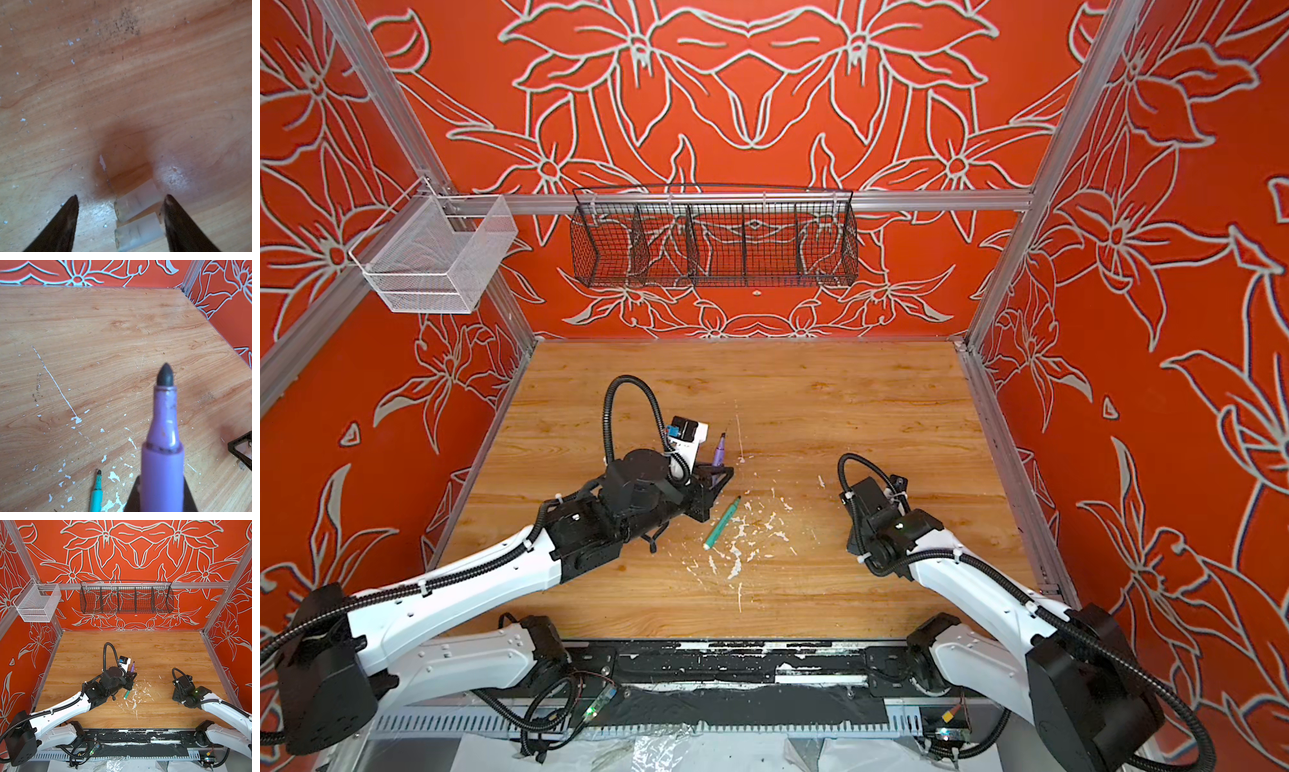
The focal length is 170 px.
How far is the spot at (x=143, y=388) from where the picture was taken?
Maybe 15.0 in.
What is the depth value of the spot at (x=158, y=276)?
Estimated at 25.7 in.
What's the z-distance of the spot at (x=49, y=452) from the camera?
Close to 11.2 in.
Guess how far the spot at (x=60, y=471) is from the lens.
About 10.7 in.
